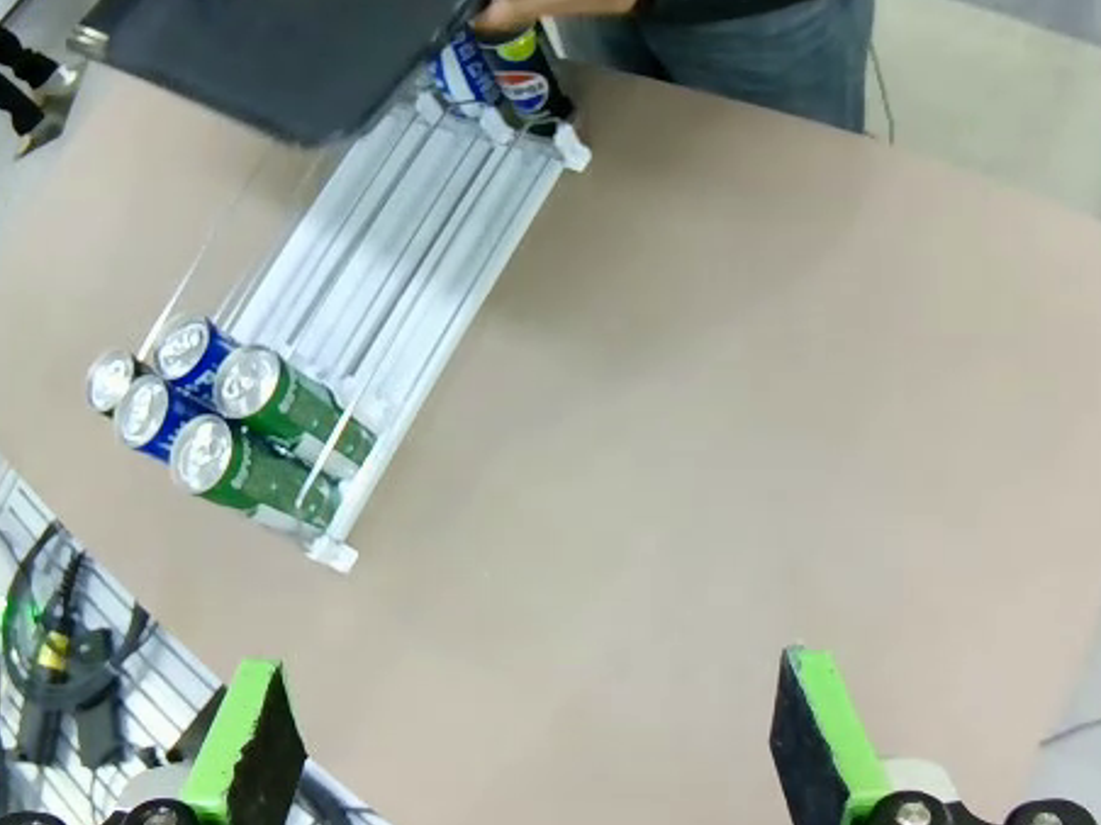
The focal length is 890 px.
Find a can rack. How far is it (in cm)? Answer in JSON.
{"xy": [376, 281], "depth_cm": 71.4}
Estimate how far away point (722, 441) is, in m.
0.574
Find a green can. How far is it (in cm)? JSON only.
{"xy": [220, 463], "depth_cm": 52.7}
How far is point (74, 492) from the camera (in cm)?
76.3
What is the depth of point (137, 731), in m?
0.814
